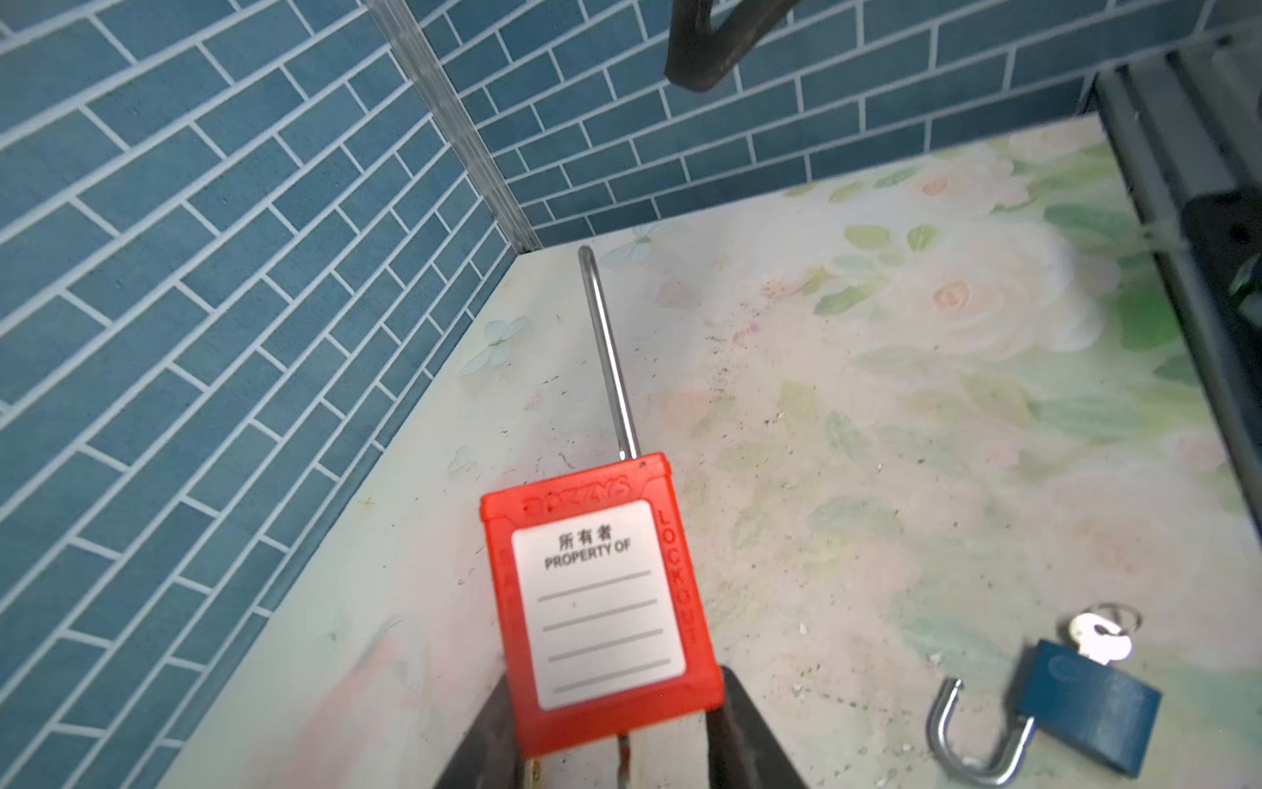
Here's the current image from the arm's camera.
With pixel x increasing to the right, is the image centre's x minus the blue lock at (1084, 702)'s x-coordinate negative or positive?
negative
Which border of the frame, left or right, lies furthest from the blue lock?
left
